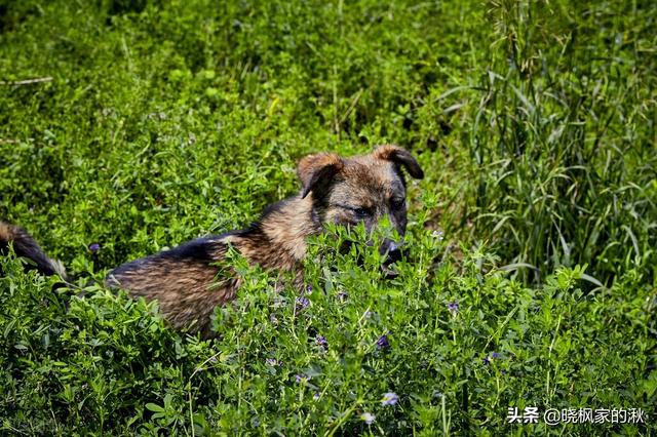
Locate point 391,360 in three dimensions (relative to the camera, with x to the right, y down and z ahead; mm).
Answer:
(250, 563, 7008)

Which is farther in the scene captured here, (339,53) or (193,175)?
(339,53)

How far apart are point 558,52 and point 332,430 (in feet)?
24.2

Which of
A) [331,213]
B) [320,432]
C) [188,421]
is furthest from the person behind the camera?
[331,213]

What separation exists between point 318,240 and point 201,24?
9028 mm

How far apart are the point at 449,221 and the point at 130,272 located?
330 centimetres

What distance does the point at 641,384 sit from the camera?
724 cm

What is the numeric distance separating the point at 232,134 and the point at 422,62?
289cm

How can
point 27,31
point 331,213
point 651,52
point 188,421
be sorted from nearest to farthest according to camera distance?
point 188,421, point 331,213, point 651,52, point 27,31

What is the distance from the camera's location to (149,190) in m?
12.4

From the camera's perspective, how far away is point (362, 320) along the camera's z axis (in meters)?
7.03

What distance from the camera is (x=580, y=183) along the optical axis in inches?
484

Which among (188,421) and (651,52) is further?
(651,52)

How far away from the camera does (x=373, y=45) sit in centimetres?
1608

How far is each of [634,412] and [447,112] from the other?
706 centimetres

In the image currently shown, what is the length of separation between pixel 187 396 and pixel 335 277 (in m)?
1.01

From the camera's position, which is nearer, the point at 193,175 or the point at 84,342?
the point at 84,342

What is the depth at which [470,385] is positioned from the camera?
716 cm

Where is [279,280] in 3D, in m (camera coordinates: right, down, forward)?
(-0.28, 0.35, 10.07)

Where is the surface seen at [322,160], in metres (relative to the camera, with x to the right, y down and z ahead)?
(-0.03, -0.35, 10.71)

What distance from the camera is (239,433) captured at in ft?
21.3

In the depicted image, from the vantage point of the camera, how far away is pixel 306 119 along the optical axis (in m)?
14.6

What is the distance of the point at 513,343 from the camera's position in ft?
25.1
